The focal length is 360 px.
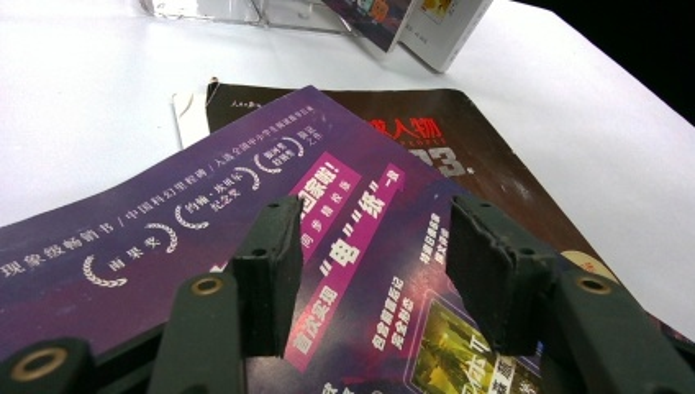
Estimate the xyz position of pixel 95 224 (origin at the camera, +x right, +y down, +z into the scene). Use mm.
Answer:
(-85, 9, 119)

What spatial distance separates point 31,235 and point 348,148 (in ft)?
0.442

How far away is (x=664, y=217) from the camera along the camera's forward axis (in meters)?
0.275

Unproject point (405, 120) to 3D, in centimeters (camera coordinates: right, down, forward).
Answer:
(3.9, -5.1, 23.6)

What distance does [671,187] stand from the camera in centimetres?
31.2

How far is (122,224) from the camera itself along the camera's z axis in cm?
12.2

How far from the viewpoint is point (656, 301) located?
0.208 m

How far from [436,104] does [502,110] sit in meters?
0.079

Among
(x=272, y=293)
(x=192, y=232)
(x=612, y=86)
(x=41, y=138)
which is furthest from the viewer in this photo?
(x=612, y=86)

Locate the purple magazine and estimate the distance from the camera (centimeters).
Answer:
[123,247], 11.8 centimeters

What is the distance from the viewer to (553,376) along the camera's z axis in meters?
0.065

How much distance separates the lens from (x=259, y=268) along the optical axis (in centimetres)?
7.0

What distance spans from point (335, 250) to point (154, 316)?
69mm

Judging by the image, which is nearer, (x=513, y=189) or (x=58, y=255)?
(x=58, y=255)

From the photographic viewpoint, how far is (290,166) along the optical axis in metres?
0.170

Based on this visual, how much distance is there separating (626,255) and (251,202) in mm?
237

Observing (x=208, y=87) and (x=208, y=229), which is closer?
(x=208, y=229)

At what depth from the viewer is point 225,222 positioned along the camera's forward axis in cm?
13.9

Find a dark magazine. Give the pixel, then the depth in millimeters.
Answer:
(492, 155), 244 millimeters
